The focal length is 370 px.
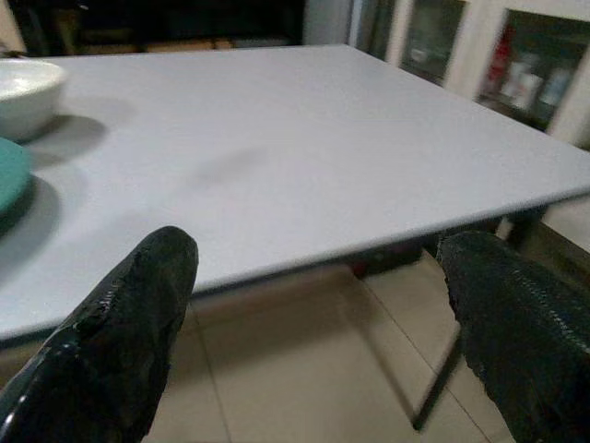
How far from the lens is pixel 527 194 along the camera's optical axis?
0.382 m

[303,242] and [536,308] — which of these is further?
[303,242]

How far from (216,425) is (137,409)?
33.98 inches

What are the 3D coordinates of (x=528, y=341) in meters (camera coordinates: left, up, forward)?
(-0.041, -0.022, 0.066)

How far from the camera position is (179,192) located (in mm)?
347

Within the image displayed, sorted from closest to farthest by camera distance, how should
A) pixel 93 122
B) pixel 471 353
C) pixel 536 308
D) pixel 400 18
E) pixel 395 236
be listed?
pixel 536 308 → pixel 471 353 → pixel 395 236 → pixel 93 122 → pixel 400 18

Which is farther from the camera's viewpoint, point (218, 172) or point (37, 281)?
point (218, 172)

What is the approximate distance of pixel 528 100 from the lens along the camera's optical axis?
2.933 feet

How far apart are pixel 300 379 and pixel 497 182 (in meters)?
0.683

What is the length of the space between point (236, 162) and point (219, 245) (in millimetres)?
133

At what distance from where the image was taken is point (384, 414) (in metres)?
0.844

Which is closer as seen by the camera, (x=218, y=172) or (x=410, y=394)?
(x=218, y=172)

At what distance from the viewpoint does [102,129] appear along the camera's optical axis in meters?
0.448

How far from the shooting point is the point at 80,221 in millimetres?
305

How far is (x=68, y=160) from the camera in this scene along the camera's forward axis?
382 mm

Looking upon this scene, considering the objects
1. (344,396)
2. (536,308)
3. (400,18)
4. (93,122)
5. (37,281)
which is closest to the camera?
(536,308)

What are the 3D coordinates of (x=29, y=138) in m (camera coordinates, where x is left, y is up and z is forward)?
(0.283, 0.084, 0.398)

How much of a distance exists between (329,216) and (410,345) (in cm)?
79.1

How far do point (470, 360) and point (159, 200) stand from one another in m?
0.299

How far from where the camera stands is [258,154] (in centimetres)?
41.6

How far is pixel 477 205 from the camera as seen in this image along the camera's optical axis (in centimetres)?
36.0

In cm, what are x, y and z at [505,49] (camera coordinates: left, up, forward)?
(-51.2, 40.8, 90.4)
